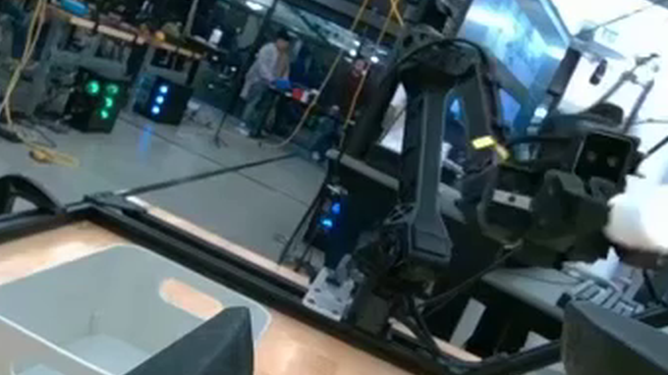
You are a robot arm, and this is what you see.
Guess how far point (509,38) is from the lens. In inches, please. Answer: 58.3 inches
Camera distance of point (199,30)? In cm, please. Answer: 562.7 centimetres
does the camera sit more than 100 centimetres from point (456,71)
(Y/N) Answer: N
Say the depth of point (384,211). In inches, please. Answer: 56.1 inches
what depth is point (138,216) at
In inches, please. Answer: 32.4 inches
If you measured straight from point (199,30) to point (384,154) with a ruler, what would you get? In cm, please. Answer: 456.1 centimetres
